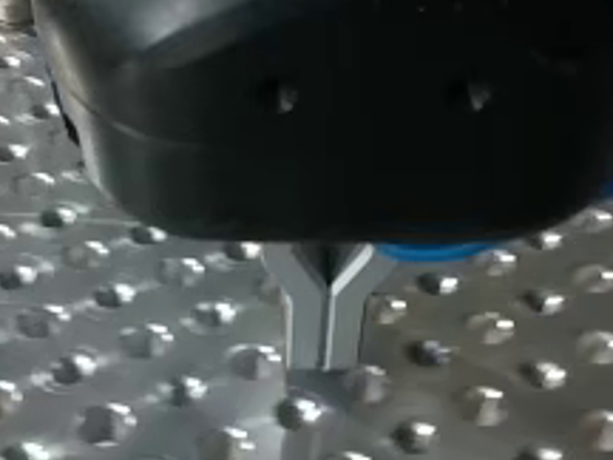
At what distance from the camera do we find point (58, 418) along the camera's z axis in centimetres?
13.7

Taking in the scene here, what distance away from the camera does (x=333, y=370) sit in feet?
0.492

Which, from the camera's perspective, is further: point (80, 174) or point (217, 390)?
point (80, 174)

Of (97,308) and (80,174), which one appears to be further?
(80,174)

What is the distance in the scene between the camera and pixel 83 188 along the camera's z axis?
0.616 feet

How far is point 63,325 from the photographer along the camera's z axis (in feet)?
0.506

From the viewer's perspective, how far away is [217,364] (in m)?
0.150

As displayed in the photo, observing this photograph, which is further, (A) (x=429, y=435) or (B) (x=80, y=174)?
(B) (x=80, y=174)

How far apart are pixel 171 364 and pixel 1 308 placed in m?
0.035

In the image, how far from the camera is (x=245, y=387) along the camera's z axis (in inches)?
5.74

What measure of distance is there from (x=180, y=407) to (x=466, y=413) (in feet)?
0.158

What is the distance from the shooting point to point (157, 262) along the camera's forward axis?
0.170 m

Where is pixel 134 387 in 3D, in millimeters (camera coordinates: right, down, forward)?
(-29, 27, 144)

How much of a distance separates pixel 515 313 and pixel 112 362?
76mm

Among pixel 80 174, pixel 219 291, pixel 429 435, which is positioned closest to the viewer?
pixel 429 435

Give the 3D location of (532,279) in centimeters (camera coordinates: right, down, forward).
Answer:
(4.5, 1.0, 17.4)

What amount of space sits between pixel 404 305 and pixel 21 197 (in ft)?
0.279

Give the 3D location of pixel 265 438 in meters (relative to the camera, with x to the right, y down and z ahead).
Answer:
(-0.007, 0.034, 0.138)

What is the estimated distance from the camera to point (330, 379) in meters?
0.149

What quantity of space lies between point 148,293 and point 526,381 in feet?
0.232

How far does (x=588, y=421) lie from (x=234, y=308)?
0.213 feet

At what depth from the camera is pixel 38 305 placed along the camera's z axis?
0.158m

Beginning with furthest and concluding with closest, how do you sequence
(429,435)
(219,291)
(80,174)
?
(80,174) → (219,291) → (429,435)
